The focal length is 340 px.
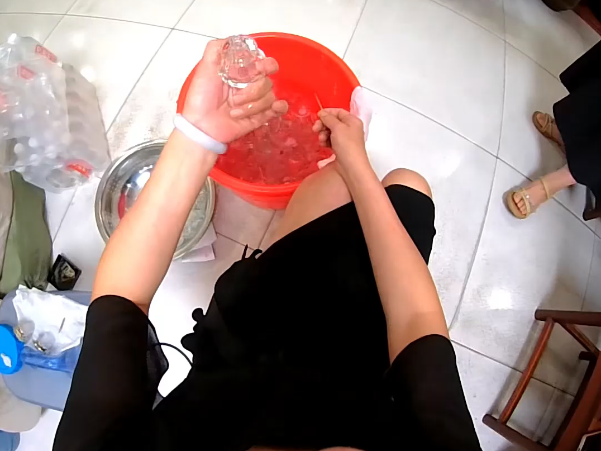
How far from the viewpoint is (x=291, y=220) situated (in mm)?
530

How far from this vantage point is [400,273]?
0.396 meters

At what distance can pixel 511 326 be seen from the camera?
2.873 ft

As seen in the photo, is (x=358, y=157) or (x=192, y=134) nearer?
(x=192, y=134)

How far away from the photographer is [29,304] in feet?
1.656

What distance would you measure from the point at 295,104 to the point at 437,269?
0.570 meters

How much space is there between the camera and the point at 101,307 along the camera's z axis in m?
0.313

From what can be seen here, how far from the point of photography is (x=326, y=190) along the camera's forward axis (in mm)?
502

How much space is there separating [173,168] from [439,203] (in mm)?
792

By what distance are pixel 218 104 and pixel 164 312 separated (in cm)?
67.2

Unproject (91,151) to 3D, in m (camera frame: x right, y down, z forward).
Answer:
(-0.578, -0.217, 0.821)

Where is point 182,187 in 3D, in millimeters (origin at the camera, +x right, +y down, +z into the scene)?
(-117, -39, 326)

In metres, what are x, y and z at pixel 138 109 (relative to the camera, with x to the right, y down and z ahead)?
(-0.489, -0.370, 0.939)

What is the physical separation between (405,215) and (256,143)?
0.447 m

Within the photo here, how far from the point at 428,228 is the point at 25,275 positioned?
0.935 m

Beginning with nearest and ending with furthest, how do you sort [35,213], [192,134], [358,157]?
1. [192,134]
2. [358,157]
3. [35,213]

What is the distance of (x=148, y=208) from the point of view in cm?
32.2

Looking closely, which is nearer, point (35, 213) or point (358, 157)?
point (358, 157)

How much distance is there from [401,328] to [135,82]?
1.028m

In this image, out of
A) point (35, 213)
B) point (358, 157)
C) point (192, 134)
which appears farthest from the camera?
point (35, 213)

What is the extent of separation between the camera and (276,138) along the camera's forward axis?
2.632ft

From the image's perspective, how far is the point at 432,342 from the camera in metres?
0.346
